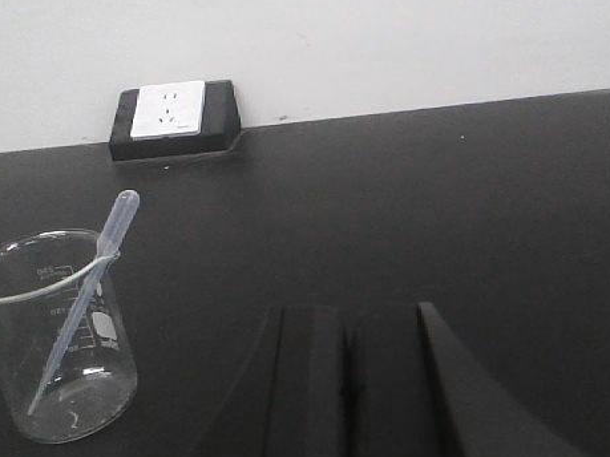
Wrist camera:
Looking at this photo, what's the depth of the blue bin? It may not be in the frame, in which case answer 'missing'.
missing
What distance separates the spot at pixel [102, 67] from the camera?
Roughly 863 mm
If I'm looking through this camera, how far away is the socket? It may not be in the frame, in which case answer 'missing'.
Roughly 816 mm
